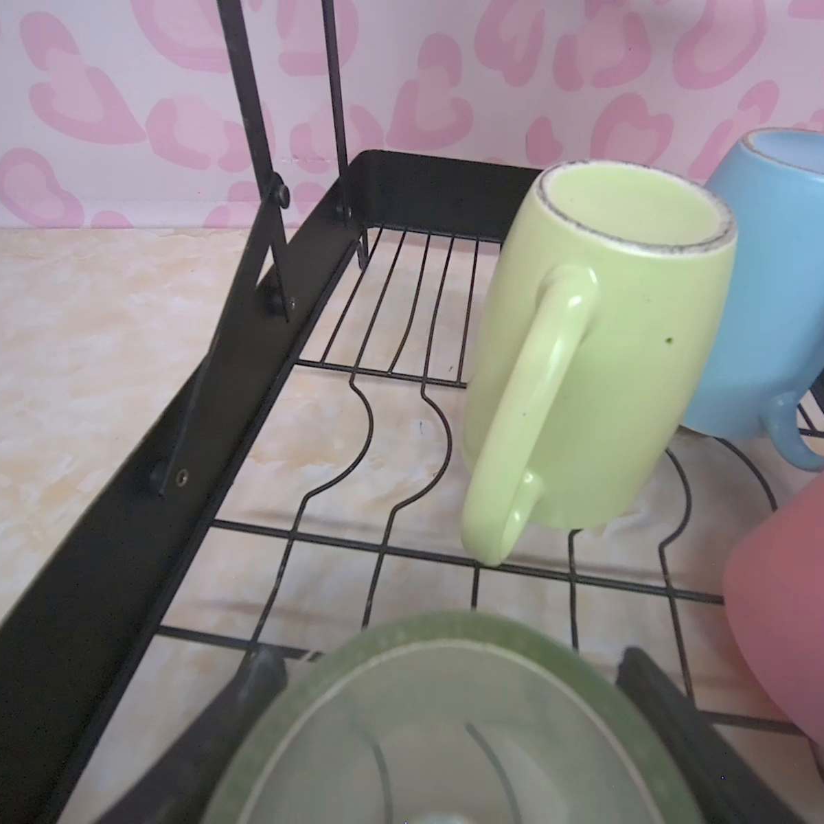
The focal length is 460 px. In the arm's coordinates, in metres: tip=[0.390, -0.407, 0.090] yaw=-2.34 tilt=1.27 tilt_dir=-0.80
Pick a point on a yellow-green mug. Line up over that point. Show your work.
Yellow-green mug: at (590, 358)
Spot straight below the gripper: (424, 762)
Gap right in the picture ≈ 0.036 m
Gap up in the picture ≈ 0.067 m
Picture right, in the arm's axes = (cos(yaw), sin(yaw)) = (cos(-2.34), sin(-2.34)) = (-0.696, -0.718)
Picture up, in the arm's axes = (-sin(yaw), cos(yaw)) = (0.718, -0.696)
Move = gap right × picture right + gap up × picture up = 0.036 × (-0.696, -0.718) + 0.067 × (0.718, -0.696) = (0.023, -0.072) m
Target = tip + move = (0.390, -0.407) + (0.023, -0.072) = (0.413, -0.479) m
Distance to move = √(0.023² + (-0.072)²) = 0.076 m
Lined up before moving (within 0.02 m)? 0.076 ≥ 0.02, so no
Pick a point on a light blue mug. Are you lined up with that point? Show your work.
Light blue mug: at (803, 285)
Spot straight below the gripper: (424, 762)
Gap right in the picture ≈ 0.127 m
Gap up in the picture ≈ 0.116 m
Picture right, in the arm's axes = (cos(yaw), sin(yaw)) = (cos(-2.34), sin(-2.34)) = (-0.696, -0.718)
Picture up, in the arm's axes = (-sin(yaw), cos(yaw)) = (0.718, -0.696)
Move = gap right × picture right + gap up × picture up = 0.127 × (-0.696, -0.718) + 0.116 × (0.718, -0.696) = (-0.005, -0.172) m
Target = tip + move = (0.390, -0.407) + (-0.005, -0.172) = (0.385, -0.579) m
Distance to move = √((-0.005)² + (-0.172)²) = 0.172 m
Lined up (within 0.02 m)? 0.172 ≥ 0.02, so no
